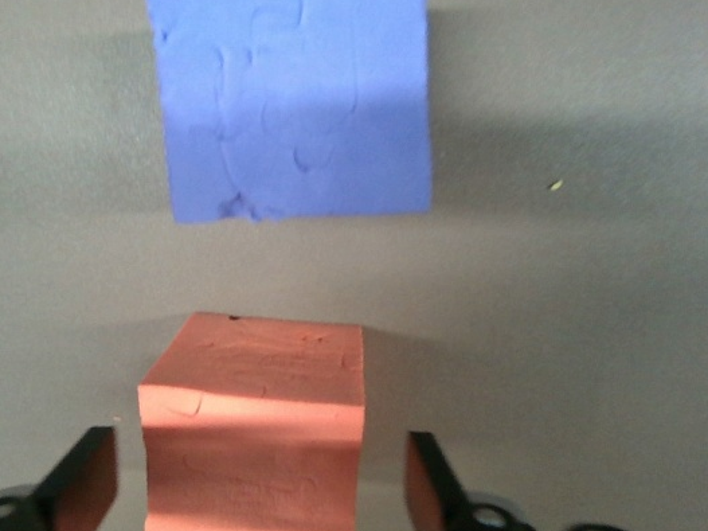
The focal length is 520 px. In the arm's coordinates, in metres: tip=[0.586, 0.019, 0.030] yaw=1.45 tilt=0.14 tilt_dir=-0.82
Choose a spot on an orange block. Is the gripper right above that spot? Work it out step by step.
Orange block: at (251, 456)
Spot straight below the gripper: (261, 463)
Gap right in the image ≈ 0.001 m
Gap up in the image ≈ 0.017 m
Image right, in the arm's axes = (cos(yaw), sin(yaw)) = (cos(1.45), sin(1.45)) = (0.121, 0.993)
Image up, in the arm's axes = (-sin(yaw), cos(yaw)) = (-0.993, 0.121)
Move = gap right · image right + gap up · image up = 0.001 · (0.121, 0.993) + 0.017 · (-0.993, 0.121) = (-0.017, 0.003) m
Target = tip + move = (0.586, 0.019) + (-0.017, 0.003) = (0.569, 0.022) m
Length of the move = √((-0.017)² + 0.003²) = 0.017 m
Lined up (within 0.02 m)? 0.017 < 0.02, so yes
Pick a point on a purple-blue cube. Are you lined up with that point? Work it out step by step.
Purple-blue cube: at (292, 79)
Spot straight below the gripper: (261, 463)
Gap right in the image ≈ 0.014 m
Gap up in the image ≈ 0.110 m
Image right, in the arm's axes = (cos(yaw), sin(yaw)) = (cos(1.45), sin(1.45)) = (0.121, 0.993)
Image up, in the arm's axes = (-sin(yaw), cos(yaw)) = (-0.993, 0.121)
Move = gap right · image right + gap up · image up = 0.014 · (0.121, 0.993) + 0.110 · (-0.993, 0.121) = (-0.108, 0.027) m
Target = tip + move = (0.586, 0.019) + (-0.108, 0.027) = (0.478, 0.046) m
Length of the move = √((-0.108)² + 0.027²) = 0.111 m
Lined up (within 0.02 m)? 0.111 ≥ 0.02, so no
